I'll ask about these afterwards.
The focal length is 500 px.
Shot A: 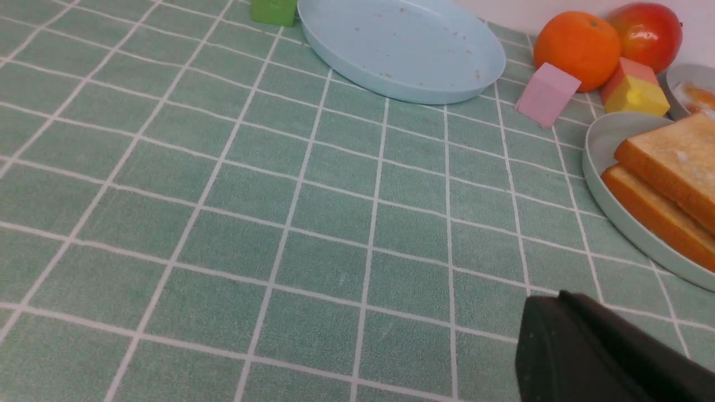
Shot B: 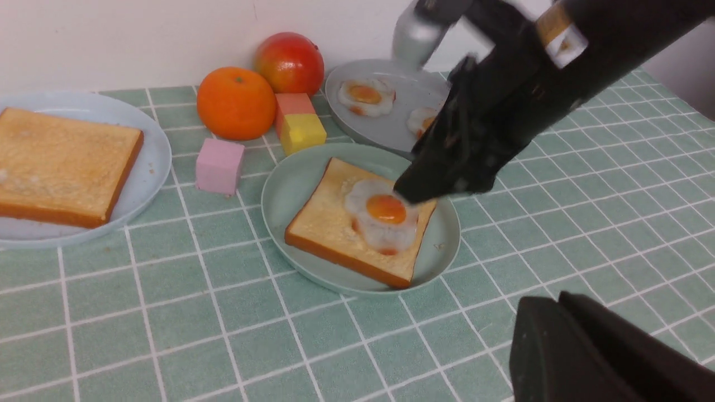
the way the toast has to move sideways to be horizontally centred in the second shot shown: right.
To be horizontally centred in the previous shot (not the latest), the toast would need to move left.
